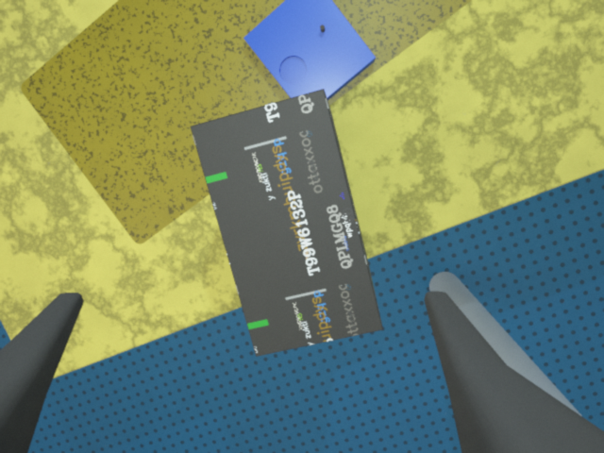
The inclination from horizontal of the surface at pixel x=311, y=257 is 0°.
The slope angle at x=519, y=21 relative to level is 0°.
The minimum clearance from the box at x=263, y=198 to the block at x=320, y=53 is 5 millimetres.
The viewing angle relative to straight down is 10°.
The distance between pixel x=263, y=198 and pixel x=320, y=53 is 272 millimetres.
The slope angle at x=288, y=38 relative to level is 0°.
